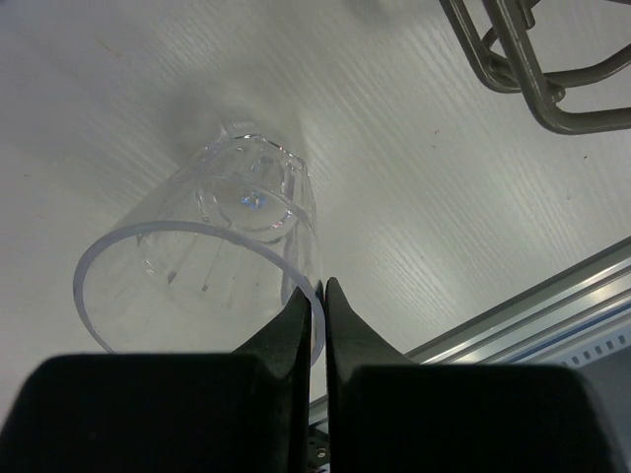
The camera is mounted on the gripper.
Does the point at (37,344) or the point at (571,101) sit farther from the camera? Out of the point at (37,344) and the point at (571,101), the one further from the camera is the point at (37,344).
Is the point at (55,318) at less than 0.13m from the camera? no
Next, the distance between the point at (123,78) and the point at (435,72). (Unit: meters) Measured point to point, the point at (123,78) and the point at (435,72) are 0.15m apart.
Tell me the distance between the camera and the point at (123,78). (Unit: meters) The distance between the lens and the point at (123,78) is 0.18m.
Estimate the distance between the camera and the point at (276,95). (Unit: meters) The estimated depth of the point at (276,95) from the camera is 0.19m.
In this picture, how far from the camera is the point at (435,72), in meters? Looking through the camera, the point at (435,72) is about 0.19m away.
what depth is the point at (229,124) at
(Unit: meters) The point at (229,124) has a depth from the camera of 0.19m.
